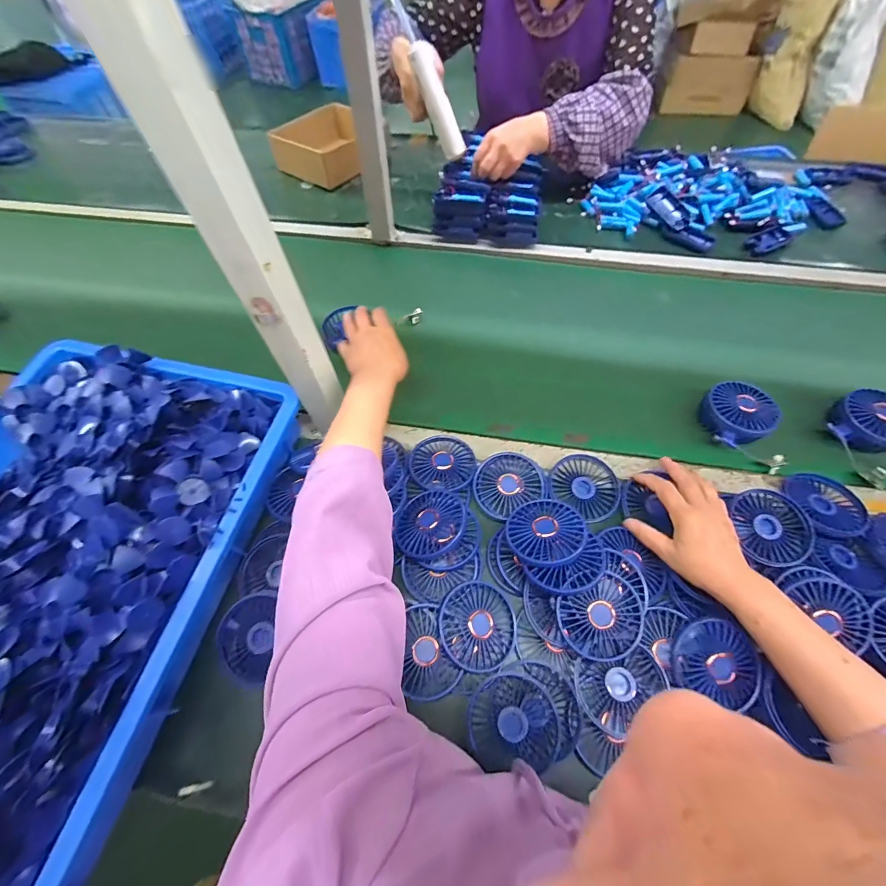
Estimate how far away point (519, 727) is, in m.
0.393
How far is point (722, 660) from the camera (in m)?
0.391
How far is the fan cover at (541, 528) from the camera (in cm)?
45.2
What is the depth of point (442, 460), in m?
0.525
